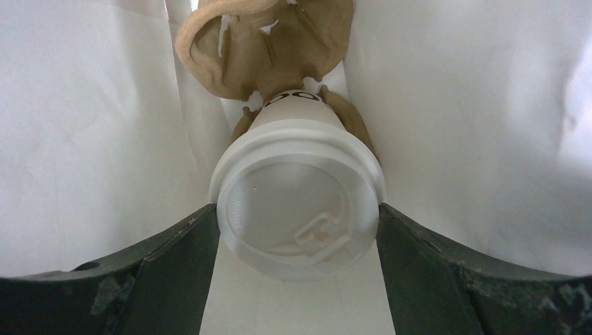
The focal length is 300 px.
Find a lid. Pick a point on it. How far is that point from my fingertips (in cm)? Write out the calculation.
Where the fingertips would meet: pixel (297, 208), depth ≈ 14.9 cm
Lid: pixel (297, 186), depth ≈ 13.1 cm
Forward = object depth − fingertip depth = 13.1 − 14.9 = -1.8 cm
Right of the fingertips ≈ 0.0 cm
Down from the fingertips ≈ -1.1 cm
Distance = √(forward² + right² + down²) = √((-1.8)² + 0.0² + (-1.1)²) = 2.1 cm
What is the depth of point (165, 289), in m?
0.087
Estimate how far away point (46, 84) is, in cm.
24.4
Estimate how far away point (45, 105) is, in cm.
24.8
